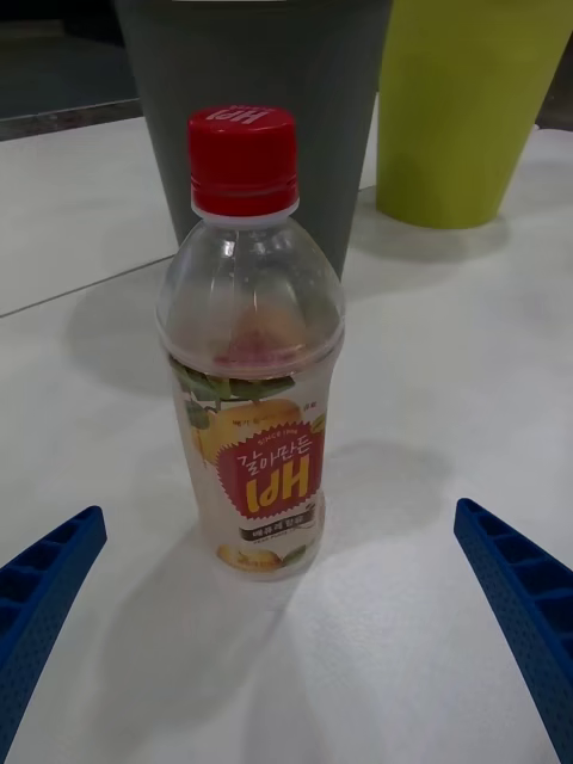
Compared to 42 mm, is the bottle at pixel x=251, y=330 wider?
Yes

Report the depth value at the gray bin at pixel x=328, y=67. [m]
Approx. 0.298 m

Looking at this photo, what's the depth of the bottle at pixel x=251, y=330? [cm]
Approx. 14.6 cm

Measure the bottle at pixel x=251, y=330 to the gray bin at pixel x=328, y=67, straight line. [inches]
Approx. 9.6 in

